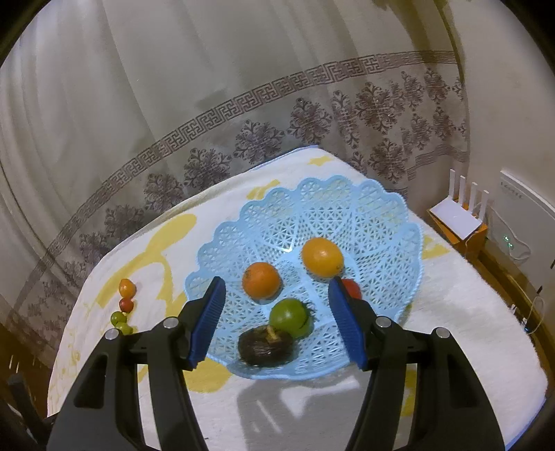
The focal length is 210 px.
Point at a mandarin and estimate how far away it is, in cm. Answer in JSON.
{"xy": [261, 280], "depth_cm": 19.5}
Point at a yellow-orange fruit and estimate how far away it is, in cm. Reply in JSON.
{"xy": [323, 257], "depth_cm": 18.5}
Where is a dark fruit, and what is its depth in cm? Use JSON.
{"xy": [265, 347], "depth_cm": 12.8}
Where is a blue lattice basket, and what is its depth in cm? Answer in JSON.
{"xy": [347, 194], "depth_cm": 22.3}
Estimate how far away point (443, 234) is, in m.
0.66
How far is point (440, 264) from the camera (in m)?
0.15
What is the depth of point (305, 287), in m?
0.20
